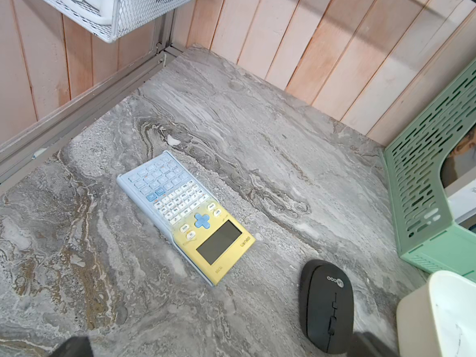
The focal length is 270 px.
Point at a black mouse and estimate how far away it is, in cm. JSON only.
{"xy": [325, 300], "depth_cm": 29.0}
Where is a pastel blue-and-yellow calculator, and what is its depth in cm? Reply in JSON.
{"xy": [206, 234], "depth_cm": 30.8}
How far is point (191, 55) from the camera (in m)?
0.565
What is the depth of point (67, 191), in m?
0.304
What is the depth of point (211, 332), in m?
0.264
